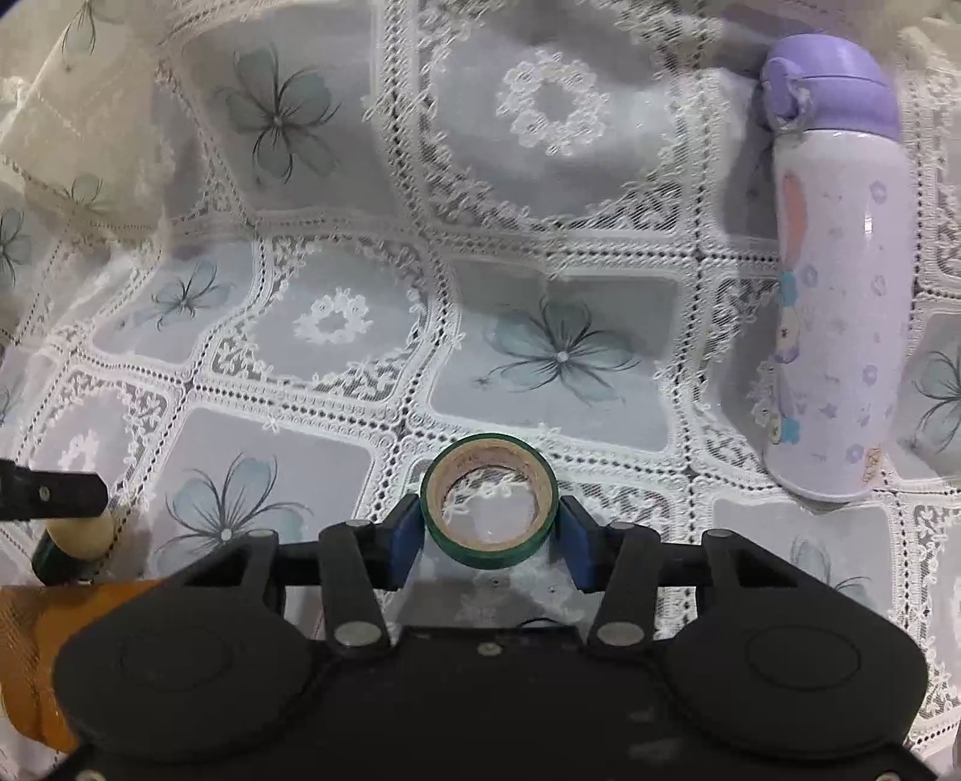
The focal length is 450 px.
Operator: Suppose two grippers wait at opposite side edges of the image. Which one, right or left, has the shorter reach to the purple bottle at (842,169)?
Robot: right
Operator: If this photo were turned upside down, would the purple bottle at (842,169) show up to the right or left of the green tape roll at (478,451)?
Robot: left
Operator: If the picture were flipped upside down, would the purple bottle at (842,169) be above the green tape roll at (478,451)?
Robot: no
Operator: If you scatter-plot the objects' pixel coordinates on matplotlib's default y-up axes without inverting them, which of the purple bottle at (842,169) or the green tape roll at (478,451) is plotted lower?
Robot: the purple bottle
